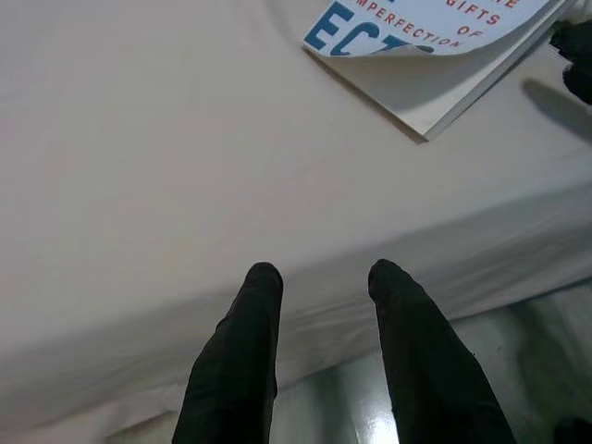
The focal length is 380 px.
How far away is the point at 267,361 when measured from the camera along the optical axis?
7.1 centimetres

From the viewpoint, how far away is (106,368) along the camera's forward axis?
288 mm

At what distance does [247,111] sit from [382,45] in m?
0.113

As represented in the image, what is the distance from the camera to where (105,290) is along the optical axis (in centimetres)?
24.9

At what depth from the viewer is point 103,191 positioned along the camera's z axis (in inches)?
11.02

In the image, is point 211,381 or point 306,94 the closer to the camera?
point 211,381

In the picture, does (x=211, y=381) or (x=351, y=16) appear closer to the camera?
(x=211, y=381)

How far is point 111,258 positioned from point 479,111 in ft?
0.881

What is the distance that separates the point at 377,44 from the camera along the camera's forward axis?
0.925 feet

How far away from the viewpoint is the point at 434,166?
24.3 centimetres

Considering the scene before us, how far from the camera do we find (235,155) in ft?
0.895

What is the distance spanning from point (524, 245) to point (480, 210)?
0.047 meters

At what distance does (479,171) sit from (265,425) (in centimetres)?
22.1

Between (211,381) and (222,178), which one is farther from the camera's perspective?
(222,178)

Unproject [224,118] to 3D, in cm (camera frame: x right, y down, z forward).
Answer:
(-5.8, -7.9, 28.9)

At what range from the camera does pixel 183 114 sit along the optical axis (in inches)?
11.74

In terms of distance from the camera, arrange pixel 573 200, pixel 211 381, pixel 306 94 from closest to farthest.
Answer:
pixel 211 381
pixel 573 200
pixel 306 94

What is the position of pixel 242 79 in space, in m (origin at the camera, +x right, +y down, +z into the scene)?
(-0.046, -0.115, 0.303)

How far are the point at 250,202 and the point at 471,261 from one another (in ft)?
0.507

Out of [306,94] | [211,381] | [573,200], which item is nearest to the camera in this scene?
[211,381]

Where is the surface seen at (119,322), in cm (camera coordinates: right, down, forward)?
(-12.0, 6.7, 25.1)

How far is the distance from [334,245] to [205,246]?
0.085m

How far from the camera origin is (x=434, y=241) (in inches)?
9.41
